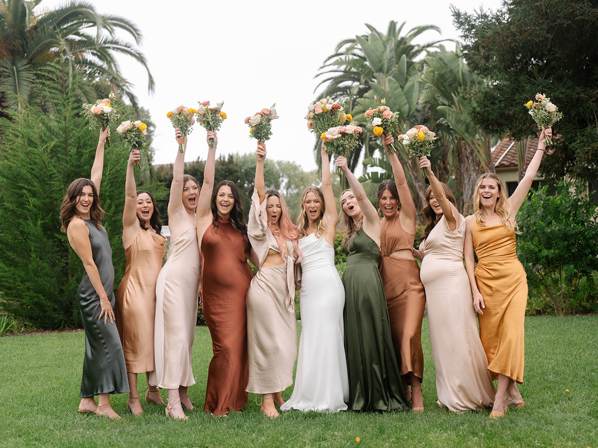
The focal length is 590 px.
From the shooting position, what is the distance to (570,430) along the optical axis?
5.24 metres

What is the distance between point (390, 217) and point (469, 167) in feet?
62.3

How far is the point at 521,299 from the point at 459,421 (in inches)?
55.7

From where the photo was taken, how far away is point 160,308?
6.32m

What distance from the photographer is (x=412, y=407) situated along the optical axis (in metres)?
6.25

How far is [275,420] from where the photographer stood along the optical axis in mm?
5782

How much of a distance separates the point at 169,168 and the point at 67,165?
28.7 meters

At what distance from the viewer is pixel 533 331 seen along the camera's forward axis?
37.0 feet

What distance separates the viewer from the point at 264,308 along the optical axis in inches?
248

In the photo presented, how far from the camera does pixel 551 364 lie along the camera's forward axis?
8.38 metres

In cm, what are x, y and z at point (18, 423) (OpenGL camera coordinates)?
(-291, -206, -601)

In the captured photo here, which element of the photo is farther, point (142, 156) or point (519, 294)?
point (142, 156)

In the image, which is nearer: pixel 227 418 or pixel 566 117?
pixel 227 418

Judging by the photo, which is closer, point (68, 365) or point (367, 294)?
point (367, 294)

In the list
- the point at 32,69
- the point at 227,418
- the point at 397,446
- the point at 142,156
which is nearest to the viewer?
the point at 397,446

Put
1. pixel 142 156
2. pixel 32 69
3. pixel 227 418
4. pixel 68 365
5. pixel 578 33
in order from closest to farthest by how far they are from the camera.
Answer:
pixel 227 418, pixel 68 365, pixel 578 33, pixel 142 156, pixel 32 69

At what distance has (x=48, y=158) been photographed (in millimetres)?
13342

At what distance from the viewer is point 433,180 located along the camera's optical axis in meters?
6.02

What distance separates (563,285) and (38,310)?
12386 millimetres

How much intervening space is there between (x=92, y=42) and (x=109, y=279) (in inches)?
716

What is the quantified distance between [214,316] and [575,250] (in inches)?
372

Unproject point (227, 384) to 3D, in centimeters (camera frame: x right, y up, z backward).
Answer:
(-76, -171, -621)

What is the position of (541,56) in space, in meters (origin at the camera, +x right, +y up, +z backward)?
(5.86, 4.05, -14.23)
